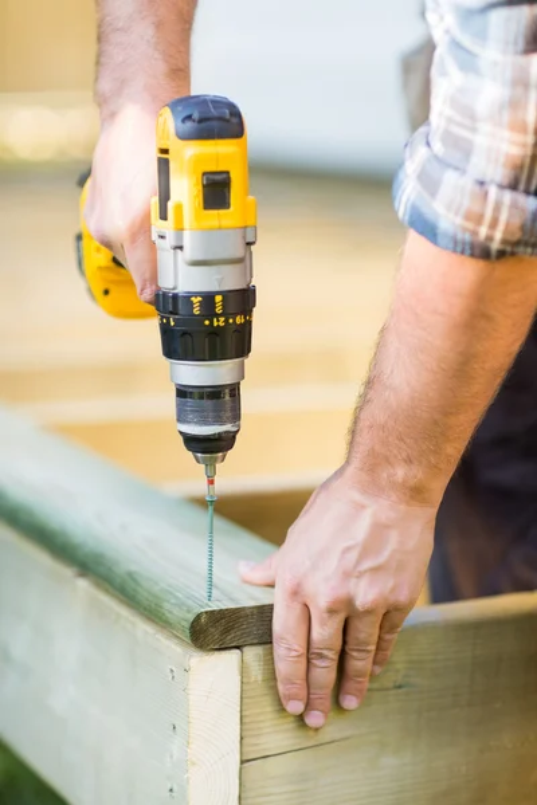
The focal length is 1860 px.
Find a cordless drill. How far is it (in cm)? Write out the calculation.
Pixel: (195, 273)
Edge pixels: (191, 95), (211, 595)
Apparent size = √((211 - 191)² + (595 - 95)²) = 500 px
Real size ≈ 33.0 cm
Distance = focal length × real size / apparent size = 1860 × 33.0 / 500 = 122.8 cm
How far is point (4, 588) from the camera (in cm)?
153.9
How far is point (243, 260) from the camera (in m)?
1.24
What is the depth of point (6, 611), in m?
1.53
